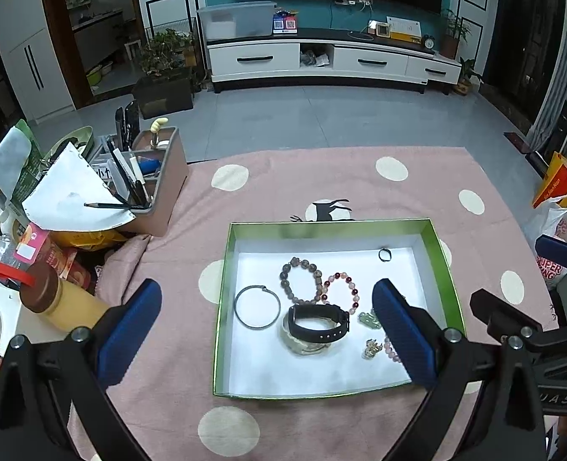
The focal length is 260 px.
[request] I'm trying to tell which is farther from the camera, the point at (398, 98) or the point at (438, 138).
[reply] The point at (398, 98)
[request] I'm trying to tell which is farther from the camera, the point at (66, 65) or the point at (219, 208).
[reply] The point at (66, 65)
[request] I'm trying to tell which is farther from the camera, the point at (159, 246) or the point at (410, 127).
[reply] The point at (410, 127)
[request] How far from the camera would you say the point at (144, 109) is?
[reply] Approximately 1.39 m
